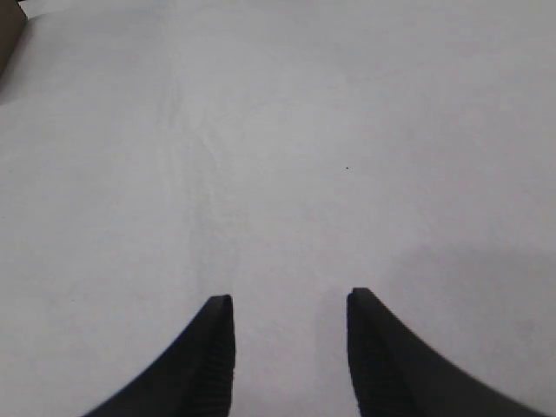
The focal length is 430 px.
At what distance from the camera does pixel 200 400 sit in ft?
0.26

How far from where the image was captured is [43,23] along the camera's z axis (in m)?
0.44

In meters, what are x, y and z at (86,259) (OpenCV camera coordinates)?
(-0.115, 0.041, 0.250)

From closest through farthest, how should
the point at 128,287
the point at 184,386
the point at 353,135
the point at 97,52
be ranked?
the point at 184,386 < the point at 128,287 < the point at 353,135 < the point at 97,52

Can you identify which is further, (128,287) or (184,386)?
(128,287)

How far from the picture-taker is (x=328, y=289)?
213 mm

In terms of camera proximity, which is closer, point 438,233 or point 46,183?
point 438,233

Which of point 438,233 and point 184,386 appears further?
point 438,233

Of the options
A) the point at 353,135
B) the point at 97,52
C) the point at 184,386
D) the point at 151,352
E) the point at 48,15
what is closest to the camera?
the point at 184,386

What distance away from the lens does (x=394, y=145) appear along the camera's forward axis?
0.26 meters

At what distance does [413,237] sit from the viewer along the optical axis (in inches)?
8.75

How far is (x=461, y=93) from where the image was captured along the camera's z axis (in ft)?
0.92

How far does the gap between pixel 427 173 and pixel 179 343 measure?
0.19 meters

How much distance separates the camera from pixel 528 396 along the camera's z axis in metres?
0.17

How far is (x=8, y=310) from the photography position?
0.781 ft

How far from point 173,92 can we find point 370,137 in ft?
0.53

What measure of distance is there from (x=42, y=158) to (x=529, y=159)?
0.32m

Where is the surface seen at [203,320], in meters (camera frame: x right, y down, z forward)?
(-0.018, 0.030, 0.098)

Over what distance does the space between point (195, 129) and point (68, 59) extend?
178mm

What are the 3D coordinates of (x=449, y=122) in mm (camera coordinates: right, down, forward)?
(104, -41, 266)

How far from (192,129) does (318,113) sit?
9.1cm

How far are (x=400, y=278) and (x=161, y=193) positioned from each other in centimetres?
15.5

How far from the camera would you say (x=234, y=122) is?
0.988ft
